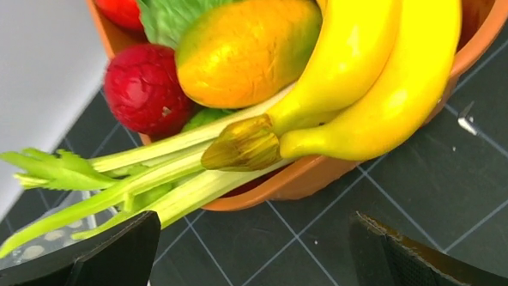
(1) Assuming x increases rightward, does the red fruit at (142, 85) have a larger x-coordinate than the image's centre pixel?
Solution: no
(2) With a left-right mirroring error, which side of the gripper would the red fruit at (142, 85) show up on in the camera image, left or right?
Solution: right
